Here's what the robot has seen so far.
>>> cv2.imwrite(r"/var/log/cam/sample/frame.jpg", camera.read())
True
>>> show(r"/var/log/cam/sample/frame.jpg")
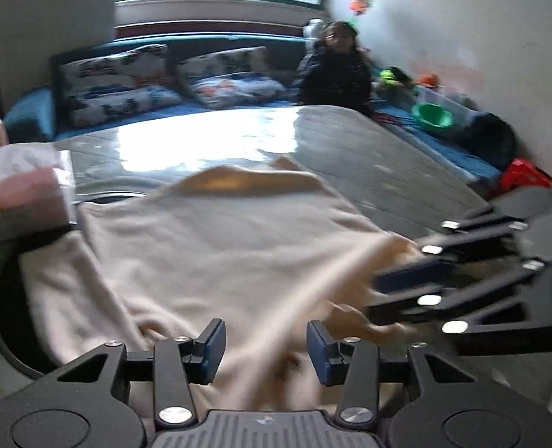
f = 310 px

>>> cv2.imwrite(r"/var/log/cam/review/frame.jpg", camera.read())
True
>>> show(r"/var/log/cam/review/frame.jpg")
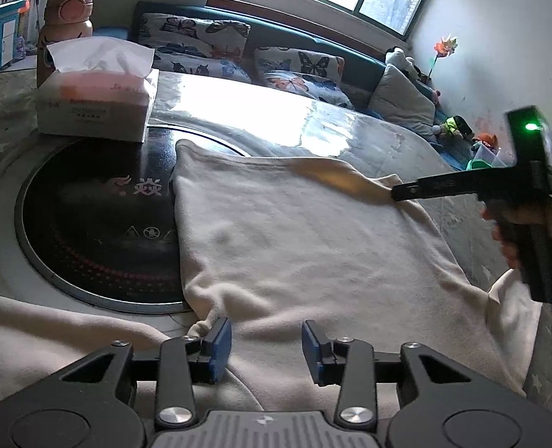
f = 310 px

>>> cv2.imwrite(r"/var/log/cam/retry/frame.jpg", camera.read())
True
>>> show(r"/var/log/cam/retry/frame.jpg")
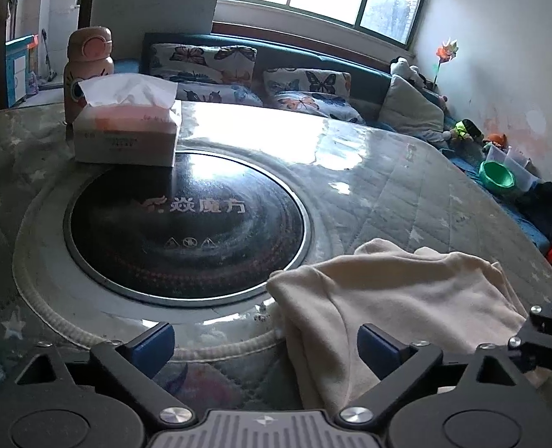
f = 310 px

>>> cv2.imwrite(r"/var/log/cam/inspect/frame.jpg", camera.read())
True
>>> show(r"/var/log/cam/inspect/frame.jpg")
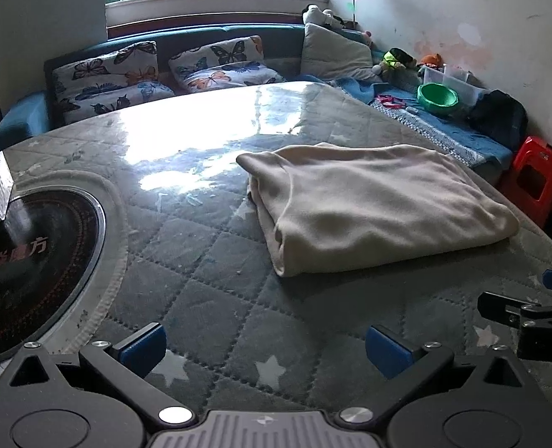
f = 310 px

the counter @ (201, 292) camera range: 20.9 cm
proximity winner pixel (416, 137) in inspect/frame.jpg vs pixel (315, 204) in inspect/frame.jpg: pixel (315, 204) in inspect/frame.jpg
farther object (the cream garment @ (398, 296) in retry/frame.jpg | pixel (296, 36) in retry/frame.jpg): pixel (296, 36) in retry/frame.jpg
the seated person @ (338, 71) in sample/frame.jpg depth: 174.2 cm
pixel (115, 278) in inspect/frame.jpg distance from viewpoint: 21.1 cm
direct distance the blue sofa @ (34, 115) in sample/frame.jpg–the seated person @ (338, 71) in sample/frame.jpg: 165.2 cm
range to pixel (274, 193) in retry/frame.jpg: 34.7 cm
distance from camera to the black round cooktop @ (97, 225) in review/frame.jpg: 20.1 cm
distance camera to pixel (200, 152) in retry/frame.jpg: 38.7 cm
